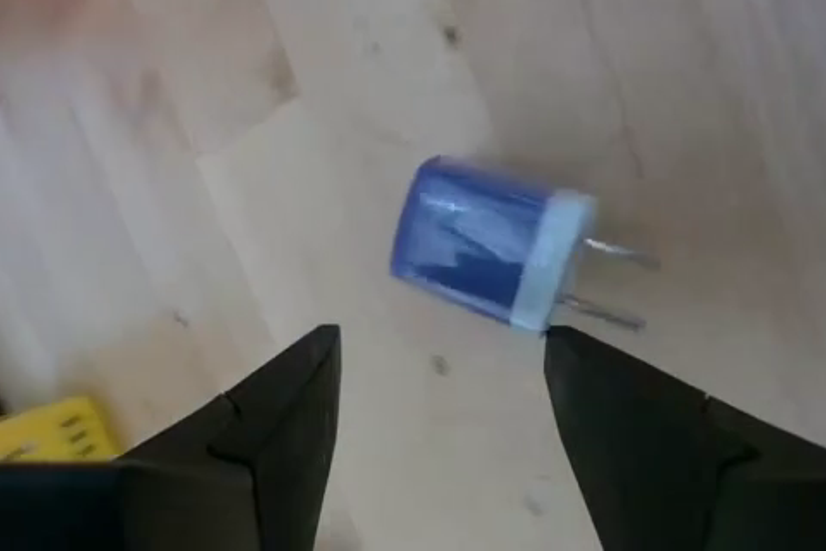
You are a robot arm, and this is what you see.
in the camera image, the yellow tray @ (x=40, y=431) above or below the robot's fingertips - below
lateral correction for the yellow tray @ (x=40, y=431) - left
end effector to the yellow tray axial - 8.6 cm
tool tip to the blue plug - 2.0 cm
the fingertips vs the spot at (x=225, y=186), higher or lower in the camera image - lower
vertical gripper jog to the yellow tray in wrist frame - down by 8.9 cm
